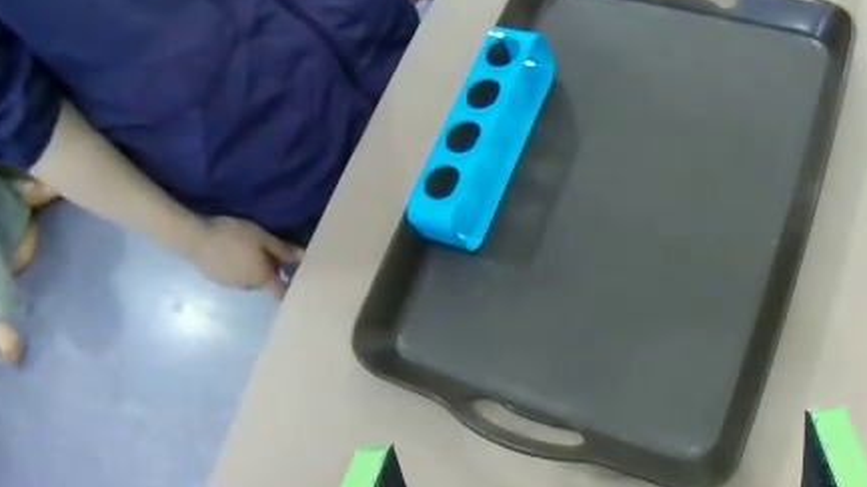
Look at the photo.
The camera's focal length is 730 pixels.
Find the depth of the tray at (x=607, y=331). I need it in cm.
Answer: 50.4
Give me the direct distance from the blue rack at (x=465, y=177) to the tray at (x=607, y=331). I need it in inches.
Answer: 5.8
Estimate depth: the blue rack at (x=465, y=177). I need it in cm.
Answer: 50.7
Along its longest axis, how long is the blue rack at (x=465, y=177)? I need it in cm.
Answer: 17.2
